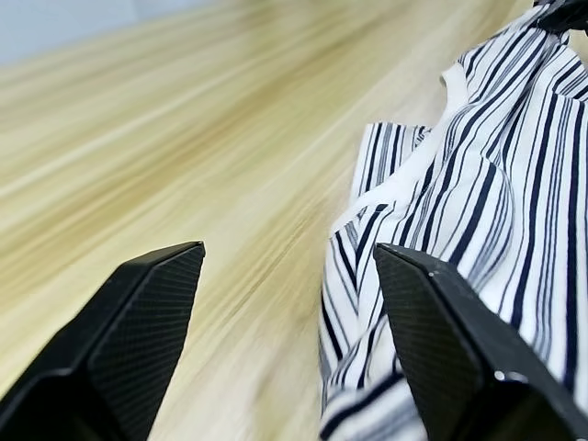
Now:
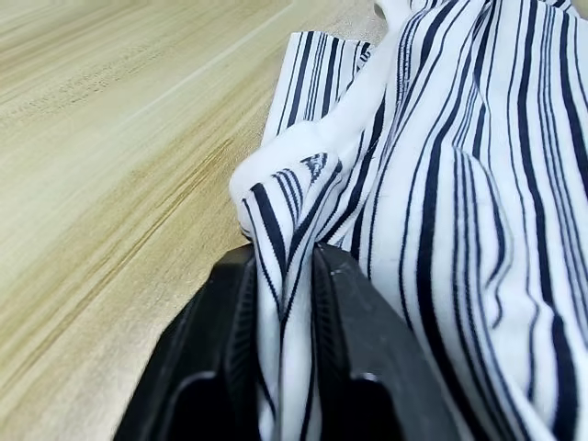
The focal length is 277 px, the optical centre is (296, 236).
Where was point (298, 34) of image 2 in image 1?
[371, 125]
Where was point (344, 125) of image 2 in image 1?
[402, 190]
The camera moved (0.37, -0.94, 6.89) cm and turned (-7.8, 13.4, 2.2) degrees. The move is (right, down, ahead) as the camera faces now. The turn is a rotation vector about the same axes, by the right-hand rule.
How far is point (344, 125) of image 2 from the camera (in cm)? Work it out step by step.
Match in image 1: (402, 190)
Lens distortion: small
Corrected for the turn = (402, 190) rotated by (7.8, -13.4, -2.2) degrees = (332, 151)
Shift in y = 151 - 125 = 26 px
Pixels from centre = 151 - 236 = -85 px
Depth = (focal length * move down - pixels from centre * move ahead) / shift = (277 * (-0.94) - (-85) * 6.89) / 26 = (-260.38 - (-585.65)) / 26 = 325.27 / 26 = 12.5 cm
